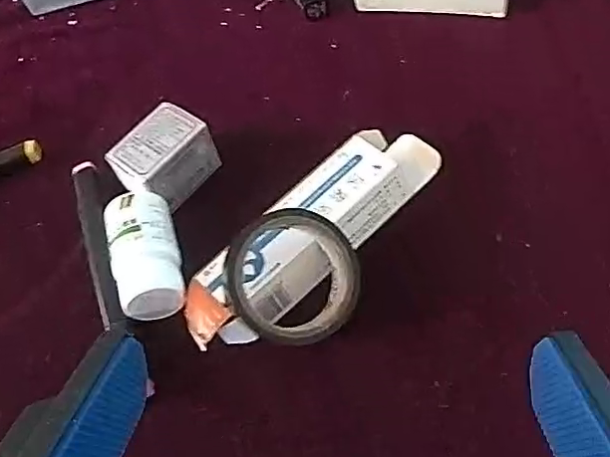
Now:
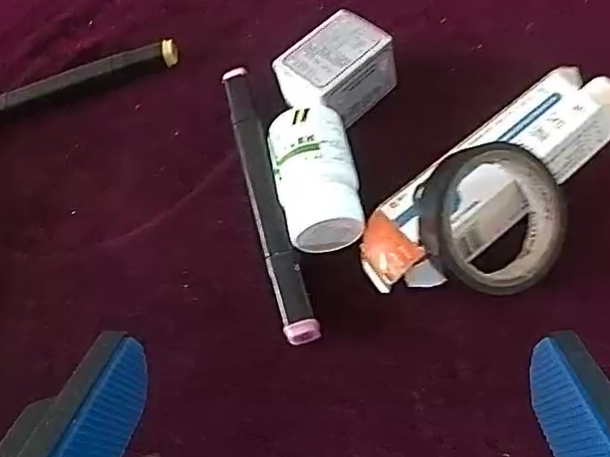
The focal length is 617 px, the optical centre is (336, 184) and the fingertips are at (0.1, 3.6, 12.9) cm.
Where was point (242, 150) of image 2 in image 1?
[87, 235]
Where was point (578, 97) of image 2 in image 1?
[379, 156]
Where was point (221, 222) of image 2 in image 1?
[75, 300]
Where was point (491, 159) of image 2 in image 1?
[283, 225]
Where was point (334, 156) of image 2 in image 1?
[153, 235]
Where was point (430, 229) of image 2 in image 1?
[229, 292]
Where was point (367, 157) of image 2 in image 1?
[189, 233]
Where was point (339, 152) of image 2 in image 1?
[159, 231]
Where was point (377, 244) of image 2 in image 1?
[196, 309]
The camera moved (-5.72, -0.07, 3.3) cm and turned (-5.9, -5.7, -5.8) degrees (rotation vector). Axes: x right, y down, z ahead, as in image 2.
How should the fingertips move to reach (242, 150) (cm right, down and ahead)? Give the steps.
Same point in image 1: (87, 235)
Lens distortion: too large to triangulate
Depth ~ 28.4 cm
Right of the camera = (x - centre x) * depth / focal length = (242 - 336) * 28.4 / 617 = -4.3 cm
Down from the camera = (y - centre y) * depth / focal length = (150 - 184) * 28.4 / 617 = -1.6 cm
Offset = (right, down, depth) - fingertips = (-4.3, -1.6, 28.4) - (0.1, 3.6, 12.9) = (-4.4, -5.2, 15.5) cm
Between the fingers? no
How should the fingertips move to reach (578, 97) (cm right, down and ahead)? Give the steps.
Same point in image 1: (379, 156)
Lens distortion: too large to triangulate
Depth ~ 26.6 cm
Right of the camera ~ 11.1 cm
Down from the camera ~ -4.0 cm
Offset = (right, down, depth) - fingertips = (11.1, -4.0, 26.6) - (0.1, 3.6, 12.9) = (11.0, -7.6, 13.7) cm
Between the fingers? no
